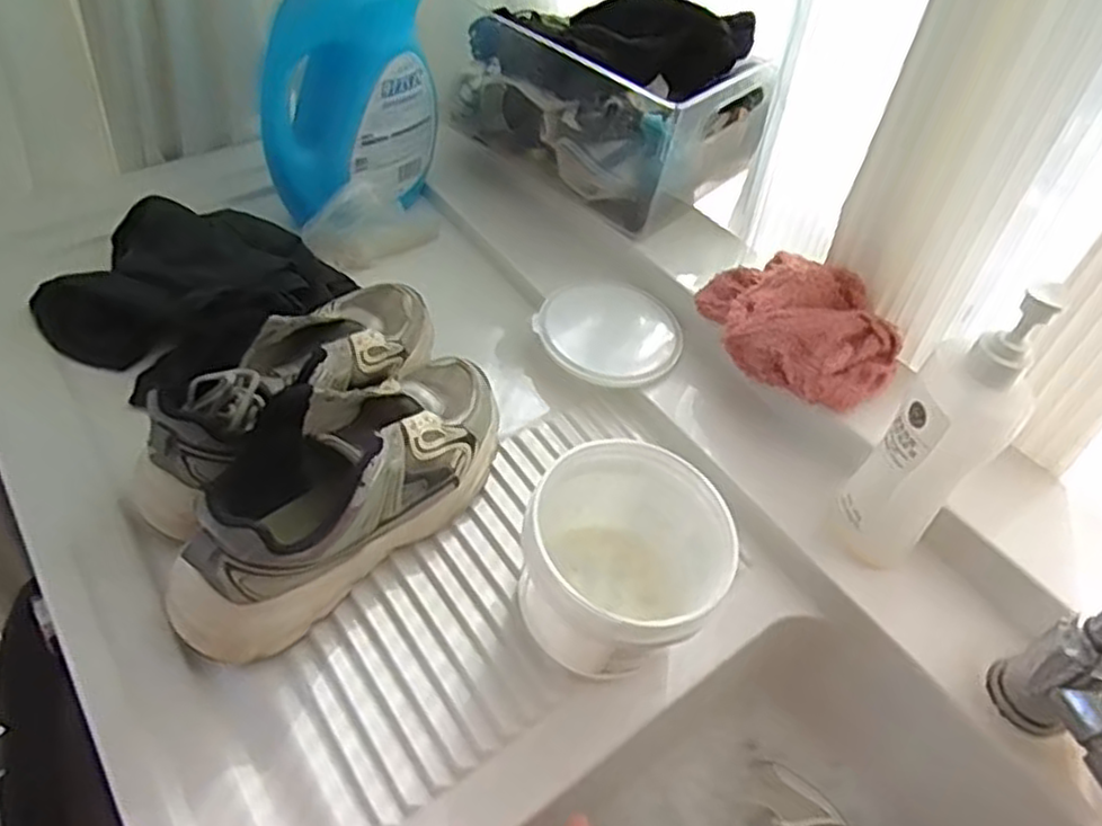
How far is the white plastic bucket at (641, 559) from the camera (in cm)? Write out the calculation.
Edges: (619, 439), (619, 677)
Real size across the line of sight ~ 14.5 cm
Size in the image = 677 - 439 = 238 px
Focal length ~ 800 px
Depth = focal length * real size / size in the image = 800 * 14.5 / 238 = 48.7 cm
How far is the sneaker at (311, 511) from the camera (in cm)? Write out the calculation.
Edges: (166, 612), (480, 368)
Real size across the line of sight ~ 25.3 cm
Size in the image = sqrt((480 - 166)**2 + (612 - 368)**2) = 398 px
Depth = focal length * real size / size in the image = 800 * 25.3 / 398 = 50.9 cm
